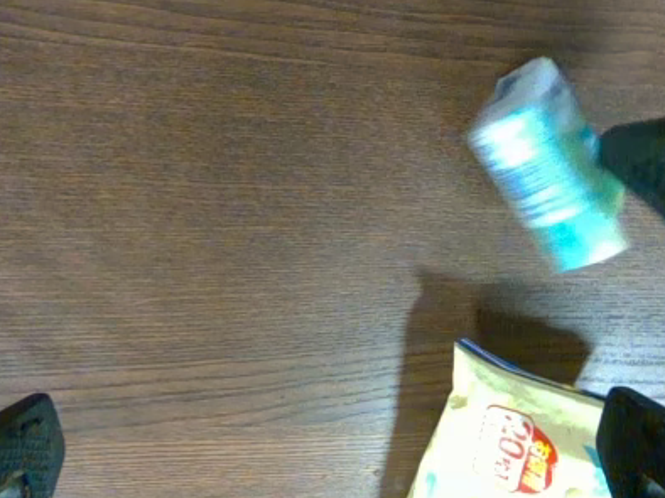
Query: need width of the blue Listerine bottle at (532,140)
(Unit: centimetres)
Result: 4 cm
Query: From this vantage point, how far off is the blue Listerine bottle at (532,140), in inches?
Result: 8 in
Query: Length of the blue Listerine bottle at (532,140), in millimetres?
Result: 88 mm
